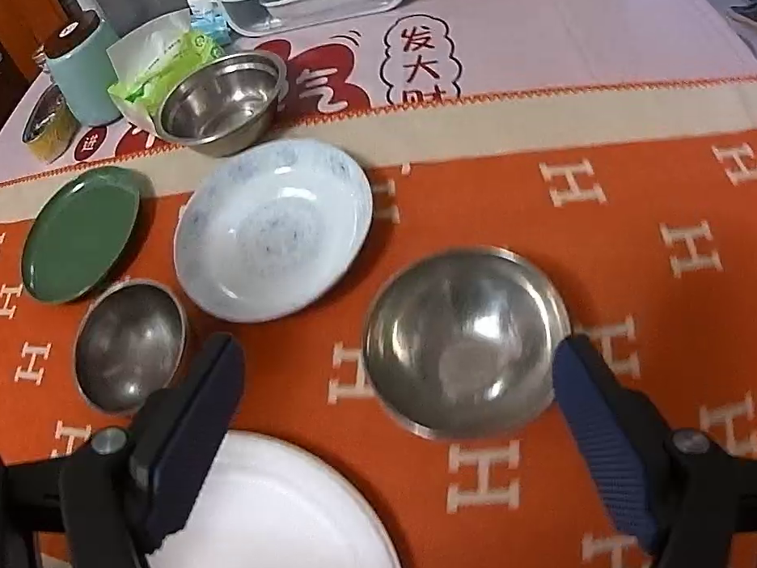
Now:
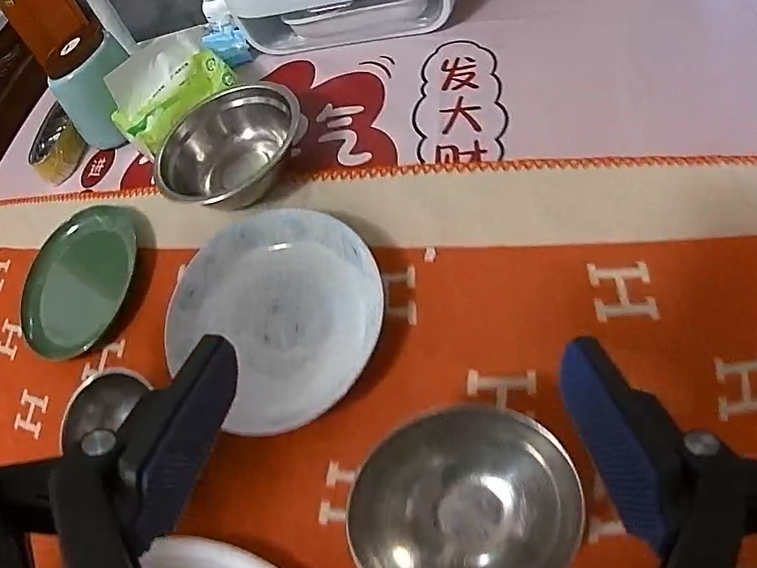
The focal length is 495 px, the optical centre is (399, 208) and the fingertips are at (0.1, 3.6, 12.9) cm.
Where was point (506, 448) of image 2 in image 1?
[496, 278]
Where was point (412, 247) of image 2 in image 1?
[390, 166]
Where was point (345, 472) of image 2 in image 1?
[350, 351]
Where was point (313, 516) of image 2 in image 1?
[323, 393]
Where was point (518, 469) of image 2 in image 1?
[509, 297]
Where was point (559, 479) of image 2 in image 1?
[544, 301]
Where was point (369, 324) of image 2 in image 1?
[359, 224]
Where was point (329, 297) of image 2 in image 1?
[322, 208]
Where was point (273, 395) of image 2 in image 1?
[278, 291]
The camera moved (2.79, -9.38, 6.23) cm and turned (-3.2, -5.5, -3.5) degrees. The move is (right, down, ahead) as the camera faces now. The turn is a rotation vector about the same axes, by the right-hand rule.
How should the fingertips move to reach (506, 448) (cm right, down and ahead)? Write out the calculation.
In image 1: (496, 278)
Lens distortion: too large to triangulate
Depth by eye ≈ 23.2 cm
Right of the camera ≈ 5.6 cm
Down from the camera ≈ 12.5 cm
Offset = (right, down, depth) - fingertips = (5.6, 12.5, 23.2) - (0.1, 3.6, 12.9) = (5.5, 8.9, 10.3) cm
If I closed now, would that point be between the fingertips? no
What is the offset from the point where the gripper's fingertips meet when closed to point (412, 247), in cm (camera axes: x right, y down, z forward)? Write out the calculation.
In image 1: (390, 166)
Lens distortion: small
Without the rotation = (390, 166) rotated by (3.2, 5.5, 3.5) degrees = (441, 139)
Parallax in y = 139 - 247 = -108 px
Pixels from centre = 139 - 208 = -69 px
Depth = (focal length · move down - pixels from centre · move ahead) / parallax = (495 · (-9.38) - (-69) · 6.23) / (-108) = (-4643.1 - (-429.87)) / (-108) = -4213.23 / (-108) = 39.0 cm
Right of the camera = (x - centre x) · depth / focal length = (412 - 399) · 39.0 / 495 = 1.0 cm
Down from the camera = (y - centre y) · depth / focal length = (247 - 208) · 39.0 / 495 = 3.1 cm
Offset = (right, down, depth) - fingertips = (1.0, 3.1, 39.0) - (0.1, 3.6, 12.9) = (0.9, -0.5, 26.1) cm
If I closed now, would that point be between the fingertips? no
